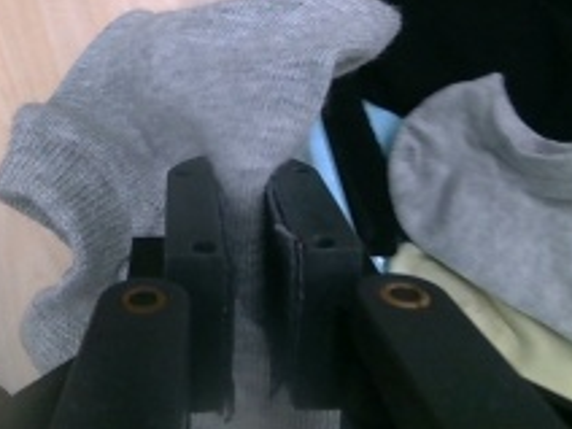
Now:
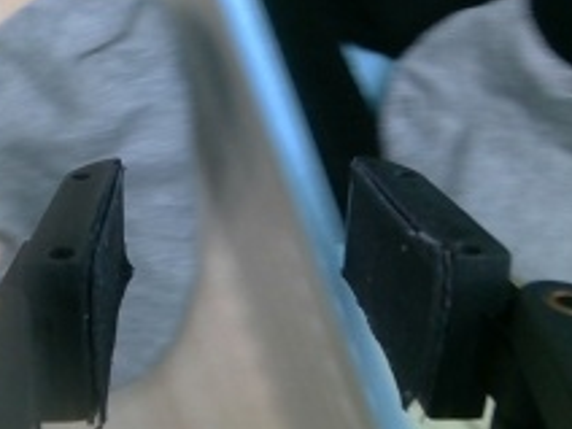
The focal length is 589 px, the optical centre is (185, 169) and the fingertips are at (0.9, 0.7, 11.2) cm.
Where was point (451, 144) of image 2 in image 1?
[441, 185]
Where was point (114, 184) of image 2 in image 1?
[214, 181]
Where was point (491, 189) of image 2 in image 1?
[470, 221]
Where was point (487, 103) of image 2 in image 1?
[470, 156]
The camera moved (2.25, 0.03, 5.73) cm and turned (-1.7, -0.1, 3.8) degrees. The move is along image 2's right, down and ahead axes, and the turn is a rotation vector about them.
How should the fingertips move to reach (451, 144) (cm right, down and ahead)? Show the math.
Match in image 1: (441, 185)
Lens distortion: small
Without the rotation = (441, 185) rotated by (1.7, 0.1, -3.8) degrees = (442, 150)
Parallax in x = 442 - 451 = -9 px, too small to triangulate
Estimated depth ~ 19.1 cm
Right of the camera = (x - centre x) * depth / focal length = (451 - 185) * 19.1 / 589 = 8.6 cm
Down from the camera = (y - centre y) * depth / focal length = (144 - 169) * 19.1 / 589 = -0.8 cm
Offset = (right, down, depth) - fingertips = (8.6, -0.8, 19.1) - (0.9, 0.7, 11.2) = (7.7, -1.5, 7.9) cm
Between the fingers? no
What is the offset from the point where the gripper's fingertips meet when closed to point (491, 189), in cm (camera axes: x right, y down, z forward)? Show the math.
Match in image 1: (470, 221)
Lens distortion: small
Without the rotation = (470, 221) rotated by (1.7, 0.1, -3.8) degrees = (473, 184)
Parallax in x = 473 - 491 = -18 px
Pixels from centre = 473 - 185 = 288 px
Depth = (focal length * move right - pixels from centre * move ahead) / parallax = (589 * 2.25 - 288 * 5.73) / (-18) = (1325.25 - 1650.24) / (-18) = -324.99 / (-18) = 18.1 cm
Right of the camera = (x - centre x) * depth / focal length = (491 - 185) * 18.1 / 589 = 9.4 cm
Down from the camera = (y - centre y) * depth / focal length = (189 - 169) * 18.1 / 589 = 0.6 cm
Offset = (right, down, depth) - fingertips = (9.4, 0.6, 18.1) - (0.9, 0.7, 11.2) = (8.5, -0.1, 6.9) cm
Between the fingers? no
